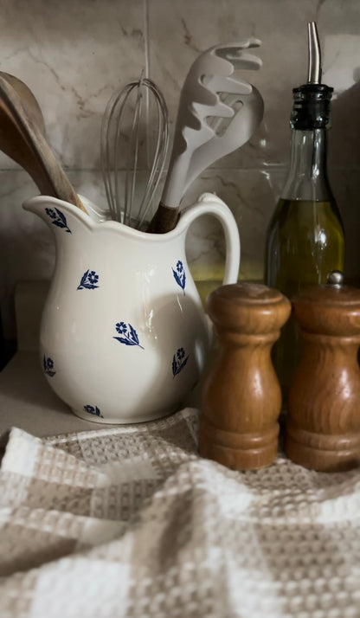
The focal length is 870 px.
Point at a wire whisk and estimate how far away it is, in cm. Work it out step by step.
Location: (133, 149)
Edge pixels: (126, 223), (142, 74)
Span in pixels = √((142 − 126)² + (223 − 74)²) = 150 px
Real span ≈ 13.5 cm
Depth = focal length × real span / span in pixels = 870 × 13.5 / 150 = 78.3 cm
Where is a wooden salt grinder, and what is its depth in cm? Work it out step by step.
Location: (242, 376)
Edge pixels: (237, 468), (249, 283)
Span in pixels = √((249 − 237)² + (468 − 283)²) = 185 px
Real span ≈ 12.7 cm
Depth = focal length × real span / span in pixels = 870 × 12.7 / 185 = 59.7 cm
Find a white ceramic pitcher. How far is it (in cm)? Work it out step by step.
Location: (124, 312)
Edge pixels: (115, 421), (131, 228)
Span in pixels = √((131 − 115)² + (421 − 228)²) = 194 px
Real span ≈ 14.4 cm
Depth = focal length × real span / span in pixels = 870 × 14.4 / 194 = 64.6 cm
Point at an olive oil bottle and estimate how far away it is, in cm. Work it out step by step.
Location: (304, 211)
Edge pixels: (283, 403), (314, 24)
Span in pixels = √((314 − 283)² + (403 − 24)²) = 380 px
Real span ≈ 30.5 cm
Depth = focal length × real span / span in pixels = 870 × 30.5 / 380 = 69.8 cm
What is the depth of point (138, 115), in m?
0.77
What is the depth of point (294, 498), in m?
0.57
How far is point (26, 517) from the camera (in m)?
0.54
